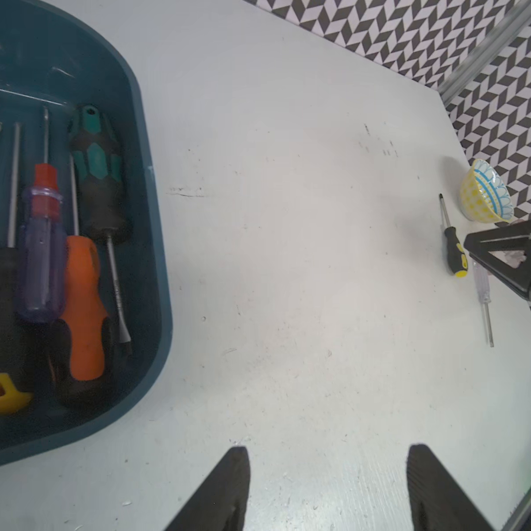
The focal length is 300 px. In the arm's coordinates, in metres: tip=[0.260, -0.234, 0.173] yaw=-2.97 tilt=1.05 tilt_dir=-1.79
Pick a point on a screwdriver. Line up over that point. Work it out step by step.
Screwdriver: at (455, 255)
Where the gripper would land: (191, 443)
Gap right in the picture ≈ 0.353 m
Gap up in the picture ≈ 0.242 m
Picture right, in the arm's axes = (cos(yaw), sin(yaw)) = (cos(-2.97), sin(-2.97)) = (-0.985, -0.171)
Picture up, in the arm's axes = (-sin(yaw), cos(yaw)) = (0.171, -0.985)
Move = gap right × picture right + gap up × picture up = 0.353 × (-0.985, -0.171) + 0.242 × (0.171, -0.985) = (-0.306, -0.299) m
Target = tip + move = (0.260, -0.234) + (-0.306, -0.299) = (-0.046, -0.533) m
Length of the move = √((-0.306)² + (-0.299)²) = 0.428 m
Lined up to begin with (within 0.02 m)? 0.428 ≥ 0.02, so no
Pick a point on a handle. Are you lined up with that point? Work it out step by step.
Handle: at (80, 338)
Where the gripper would land: (191, 443)
Gap right in the picture ≈ -0.079 m
Gap up in the picture ≈ 0.052 m
Picture right, in the arm's axes = (cos(yaw), sin(yaw)) = (cos(-2.97), sin(-2.97)) = (-0.985, -0.171)
Picture up, in the arm's axes = (-sin(yaw), cos(yaw)) = (0.171, -0.985)
Move = gap right × picture right + gap up × picture up = -0.079 × (-0.985, -0.171) + 0.052 × (0.171, -0.985) = (0.087, -0.038) m
Target = tip + move = (0.260, -0.234) + (0.087, -0.038) = (0.347, -0.272) m
Length of the move = √(0.087² + (-0.038)²) = 0.095 m
Lined up (within 0.02 m)? 0.095 ≥ 0.02, so no
